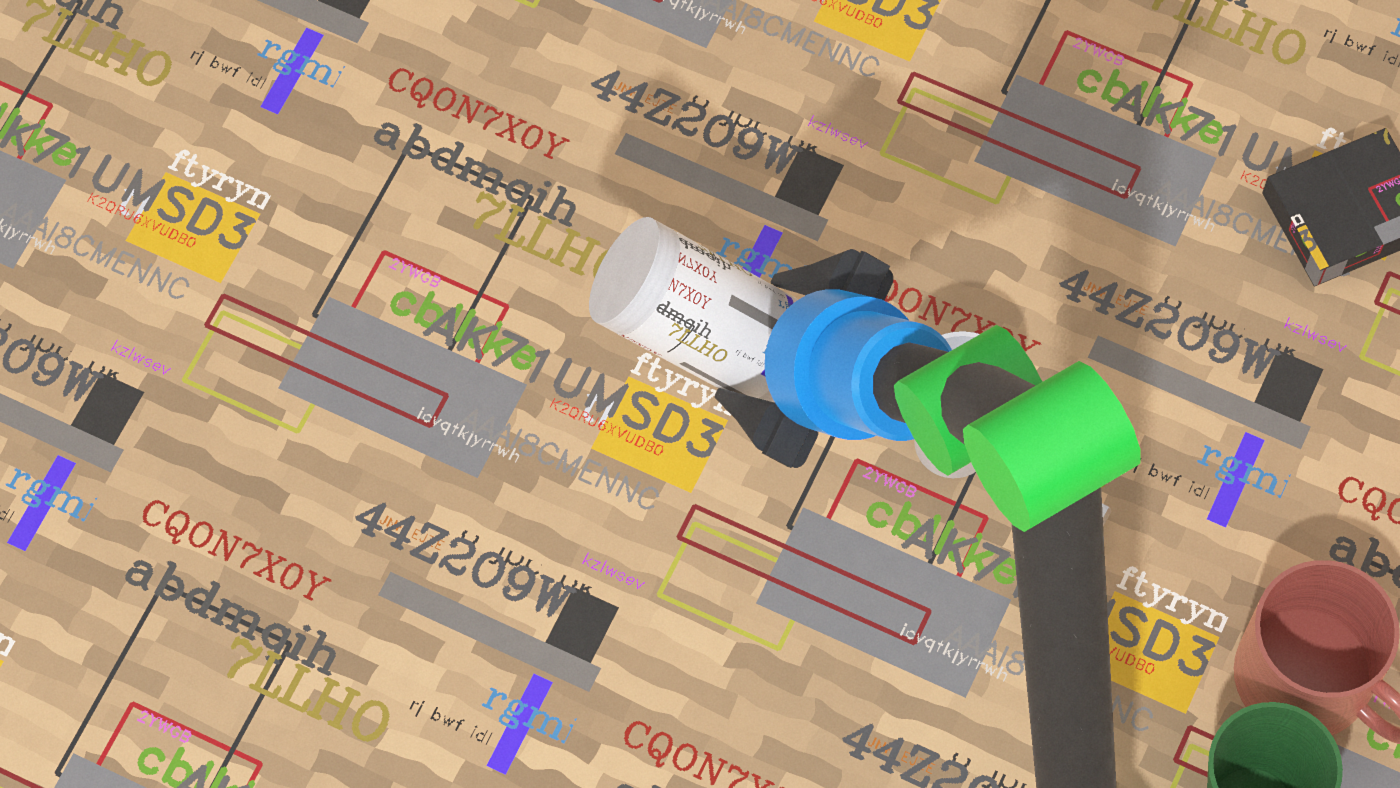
Find the distance between the bottle at (688, 306) and the camera. Report lengths in m. Round it. Answer in a sentence.
=> It's roughly 1.9 m from the lens.
Compute the depth of the box at (1340, 206) in camera coordinates. Report lengths in m. Round it. Tell me briefly.
=> 2.2 m.
Work out how far the surface at (596, 92) is from the camera's viewpoint. Report lengths in m. Round it. Answer in a sentence.
=> The camera is 2.3 m from the surface at (596, 92).
Depth of the surface at (1300, 658) from the viewer in m? Round it. Tell me briefly.
=> Around 2.1 m.
I need to know: is the surface at (1225, 271) over 5.2 m from the camera?
=> Nope
What's the distance to the surface at (89, 419) from the camera position in m? Round it. Answer in a sentence.
=> I'd estimate 2.2 m.
What's the camera's distance to the surface at (1375, 688) in m? Round it. Answer in a sentence.
=> It's roughly 2.0 m from the lens.
Compute the depth of the surface at (651, 688) in camera coordinates. Report lengths in m. Round it. Tell me briefly.
=> 2.1 m from the camera.
